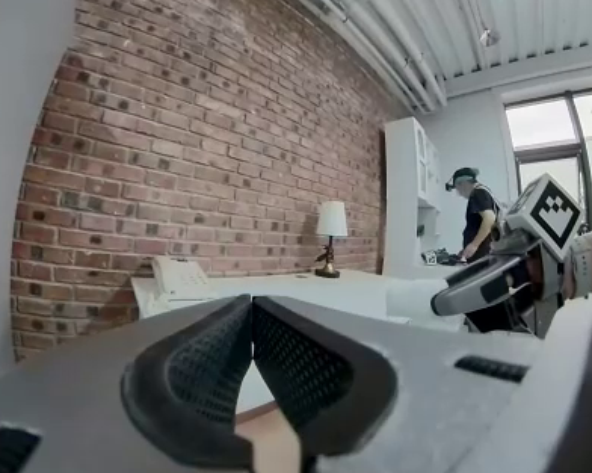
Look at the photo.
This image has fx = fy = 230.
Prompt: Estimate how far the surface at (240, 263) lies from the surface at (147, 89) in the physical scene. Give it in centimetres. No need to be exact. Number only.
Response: 78

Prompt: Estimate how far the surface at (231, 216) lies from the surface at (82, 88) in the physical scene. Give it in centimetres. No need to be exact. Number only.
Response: 72

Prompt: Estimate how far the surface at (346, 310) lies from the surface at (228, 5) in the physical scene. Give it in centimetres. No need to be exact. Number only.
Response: 141

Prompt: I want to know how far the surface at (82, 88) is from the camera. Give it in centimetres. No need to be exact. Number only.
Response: 42

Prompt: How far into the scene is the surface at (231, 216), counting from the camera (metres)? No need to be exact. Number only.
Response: 0.90

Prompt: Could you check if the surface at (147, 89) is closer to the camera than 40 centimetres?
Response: no

